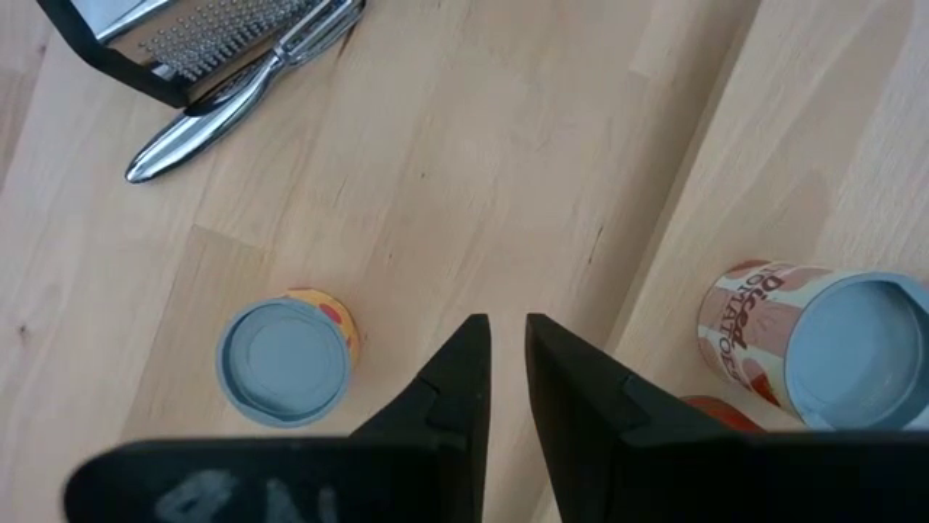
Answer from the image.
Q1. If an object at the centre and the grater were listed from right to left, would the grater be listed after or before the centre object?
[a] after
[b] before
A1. [a]

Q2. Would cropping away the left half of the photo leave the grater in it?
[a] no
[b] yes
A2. [a]

